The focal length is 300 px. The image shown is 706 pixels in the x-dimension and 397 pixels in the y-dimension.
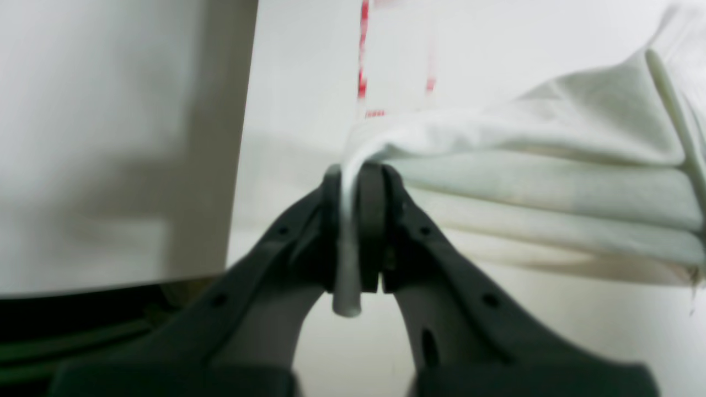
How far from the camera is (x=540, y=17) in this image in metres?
0.30

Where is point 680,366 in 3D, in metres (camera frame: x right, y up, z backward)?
(0.254, -0.130, -0.230)

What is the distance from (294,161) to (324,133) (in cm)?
4.8

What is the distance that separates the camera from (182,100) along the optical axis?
1.594 ft

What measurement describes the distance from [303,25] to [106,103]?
0.29m

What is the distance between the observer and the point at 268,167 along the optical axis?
0.36 metres

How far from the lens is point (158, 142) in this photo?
1.540ft

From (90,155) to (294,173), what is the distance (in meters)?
0.29

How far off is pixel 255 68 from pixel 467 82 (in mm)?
264

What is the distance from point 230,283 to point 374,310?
25.2 cm

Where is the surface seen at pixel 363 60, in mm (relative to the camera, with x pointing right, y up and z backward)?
(6, 166, -352)

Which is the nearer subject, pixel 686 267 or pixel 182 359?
pixel 182 359

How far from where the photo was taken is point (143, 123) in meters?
0.45

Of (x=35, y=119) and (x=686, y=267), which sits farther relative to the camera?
(x=35, y=119)

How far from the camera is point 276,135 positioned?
0.36m

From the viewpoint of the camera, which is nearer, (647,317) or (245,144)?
(647,317)

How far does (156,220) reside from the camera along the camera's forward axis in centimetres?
47.3

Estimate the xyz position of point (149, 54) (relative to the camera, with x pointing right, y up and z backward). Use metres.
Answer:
(-0.319, 0.224, -0.452)

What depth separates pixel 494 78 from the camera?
0.31m

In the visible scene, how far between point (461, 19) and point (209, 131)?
412mm

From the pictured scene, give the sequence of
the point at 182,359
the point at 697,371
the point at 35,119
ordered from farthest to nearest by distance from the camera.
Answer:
1. the point at 35,119
2. the point at 697,371
3. the point at 182,359

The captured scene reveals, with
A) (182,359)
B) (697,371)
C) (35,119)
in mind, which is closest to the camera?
(182,359)

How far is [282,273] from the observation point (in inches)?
2.99
